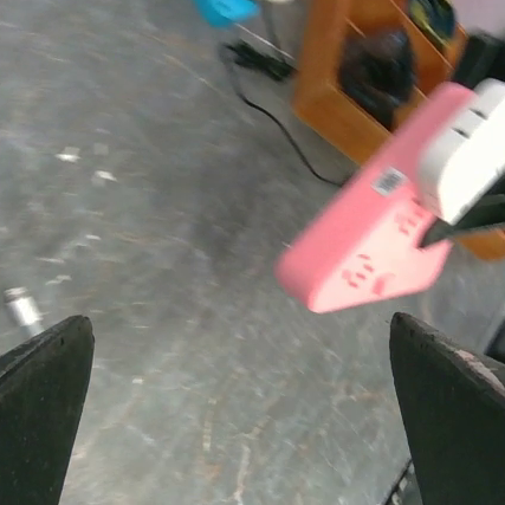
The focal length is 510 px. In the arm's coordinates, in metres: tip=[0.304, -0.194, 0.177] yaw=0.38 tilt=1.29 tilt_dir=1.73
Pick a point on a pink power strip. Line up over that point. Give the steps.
Pink power strip: at (354, 264)
Where the gripper would land: (51, 376)
Gap right in the image: about 0.115 m
Gap up in the image: about 0.055 m
Image right, in the arm's axes = (cos(yaw), sin(yaw)) = (cos(0.38), sin(0.38)) = (0.929, 0.371)
Image up, in the arm's axes = (-sin(yaw), cos(yaw)) = (-0.371, 0.929)
Move = gap right * image right + gap up * image up = 0.115 * (0.929, 0.371) + 0.055 * (-0.371, 0.929) = (0.086, 0.094) m
New position = tip + move = (0.304, -0.194) + (0.086, 0.094) = (0.390, -0.100) m
Length of the move = sqrt(0.086^2 + 0.094^2) = 0.127 m
Lined up already (within 0.02 m)? 0.127 >= 0.02, so no
